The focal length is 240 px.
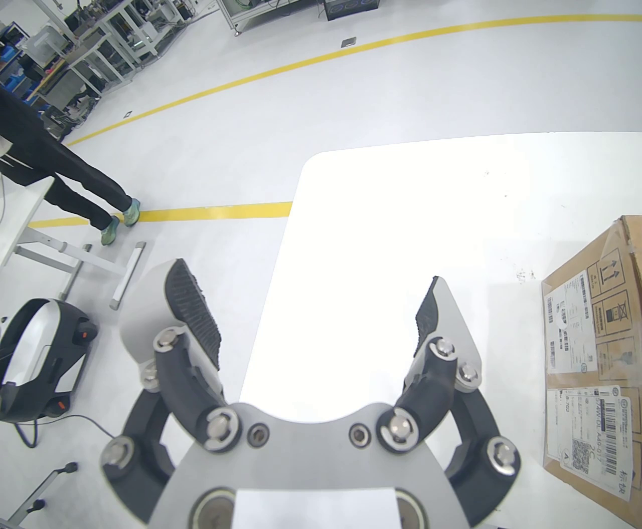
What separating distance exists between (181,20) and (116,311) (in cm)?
459.2

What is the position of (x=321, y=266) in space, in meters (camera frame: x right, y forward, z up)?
(0.017, 0.442, 0.000)

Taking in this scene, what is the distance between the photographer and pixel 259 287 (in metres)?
1.188

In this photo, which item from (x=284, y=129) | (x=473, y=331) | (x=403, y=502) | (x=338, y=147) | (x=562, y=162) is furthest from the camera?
(x=284, y=129)

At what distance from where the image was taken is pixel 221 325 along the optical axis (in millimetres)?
1174

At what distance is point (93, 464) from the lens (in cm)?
107.7

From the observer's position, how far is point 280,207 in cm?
134.4

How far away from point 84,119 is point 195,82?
2.482 meters

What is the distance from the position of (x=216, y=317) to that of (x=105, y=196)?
122.7cm

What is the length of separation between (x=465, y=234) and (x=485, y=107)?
49.72 inches

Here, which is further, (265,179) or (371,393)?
(265,179)

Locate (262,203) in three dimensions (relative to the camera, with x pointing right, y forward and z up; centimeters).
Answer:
(-29.1, 139.9, 37.0)

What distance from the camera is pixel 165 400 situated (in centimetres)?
7.0

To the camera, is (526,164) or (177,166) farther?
(177,166)

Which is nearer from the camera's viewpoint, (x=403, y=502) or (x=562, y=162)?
(x=403, y=502)

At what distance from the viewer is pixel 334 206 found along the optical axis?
0.484 metres

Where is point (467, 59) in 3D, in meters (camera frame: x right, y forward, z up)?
(0.919, 1.314, 1.226)

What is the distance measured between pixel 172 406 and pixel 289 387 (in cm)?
34.6

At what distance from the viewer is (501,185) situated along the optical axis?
1.269 feet

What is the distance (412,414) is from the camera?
0.066 meters

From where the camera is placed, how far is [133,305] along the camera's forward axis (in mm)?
84

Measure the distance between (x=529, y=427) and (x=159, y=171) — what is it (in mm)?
2468

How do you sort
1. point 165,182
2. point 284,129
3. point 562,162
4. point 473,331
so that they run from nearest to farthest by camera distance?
point 473,331
point 562,162
point 284,129
point 165,182
